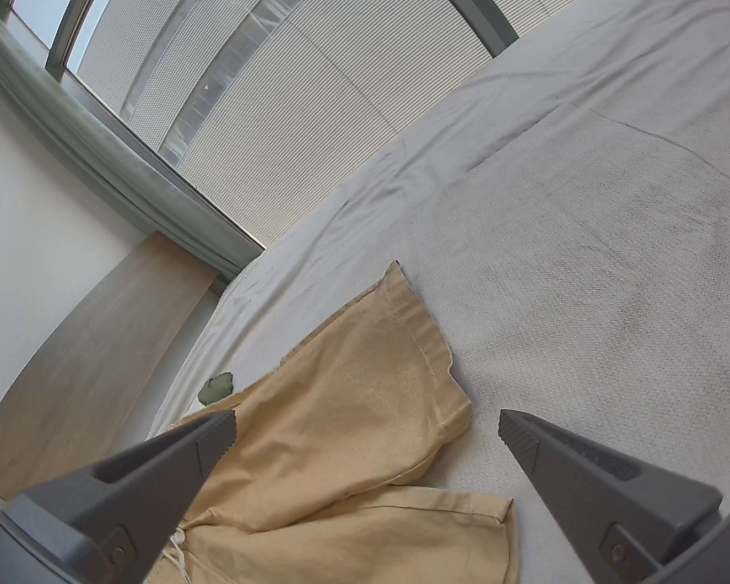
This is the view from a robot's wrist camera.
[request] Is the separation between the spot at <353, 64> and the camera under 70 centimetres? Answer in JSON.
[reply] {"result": false}
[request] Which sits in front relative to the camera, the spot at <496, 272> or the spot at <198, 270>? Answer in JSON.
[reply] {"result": "spot at <496, 272>"}
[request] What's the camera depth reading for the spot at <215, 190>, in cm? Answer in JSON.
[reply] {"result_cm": 123.4}
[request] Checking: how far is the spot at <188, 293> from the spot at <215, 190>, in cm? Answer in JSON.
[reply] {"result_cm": 51.1}
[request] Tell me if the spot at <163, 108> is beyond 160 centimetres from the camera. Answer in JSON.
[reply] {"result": false}
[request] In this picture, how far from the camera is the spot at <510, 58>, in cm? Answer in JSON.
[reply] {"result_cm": 56.1}
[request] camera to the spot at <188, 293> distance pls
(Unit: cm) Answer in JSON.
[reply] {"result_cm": 118.8}
